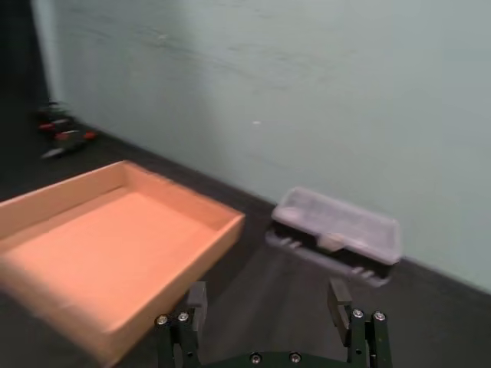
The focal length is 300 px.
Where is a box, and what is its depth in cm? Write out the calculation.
Pixel: (106, 245)
Edges: (33, 312), (160, 177)
Size in the image = √((160 − 33)² + (312 − 177)²) = 185 px
True size ≈ 20.9 cm
Depth = focal length × true size / size in the image = 300 × 20.9 / 185 = 33.9 cm
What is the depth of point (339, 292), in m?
0.15
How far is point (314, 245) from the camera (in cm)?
37.8
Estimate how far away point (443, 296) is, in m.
0.38
